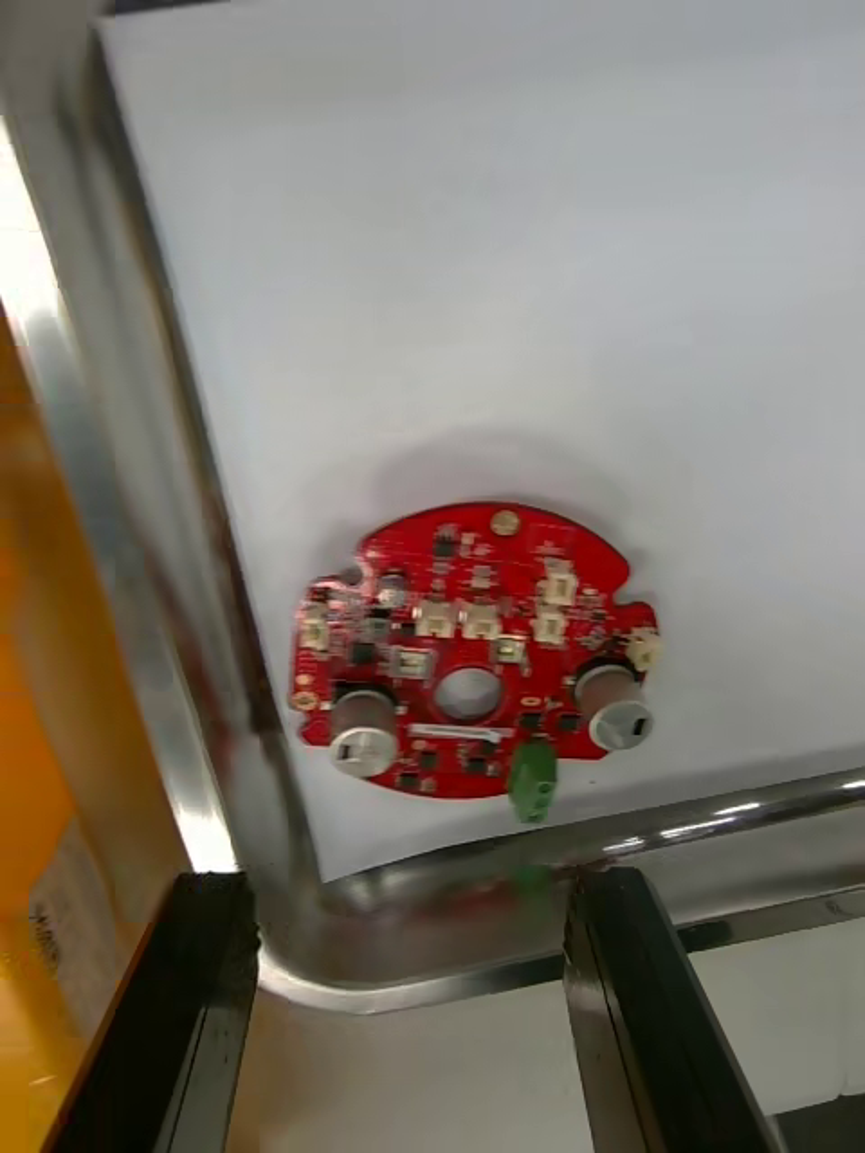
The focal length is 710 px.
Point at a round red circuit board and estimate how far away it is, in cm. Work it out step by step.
Location: (473, 660)
Edges: (298, 611), (641, 690)
Apparent size = sqrt((641 - 298)^2 + (690 - 611)^2) = 352 px
True size ≈ 8.6 cm
Depth = focal length * true size / apparent size = 710 * 8.6 / 352 = 17.3 cm
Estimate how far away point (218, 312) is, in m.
0.155
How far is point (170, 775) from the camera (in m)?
0.159
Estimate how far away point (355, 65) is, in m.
0.143
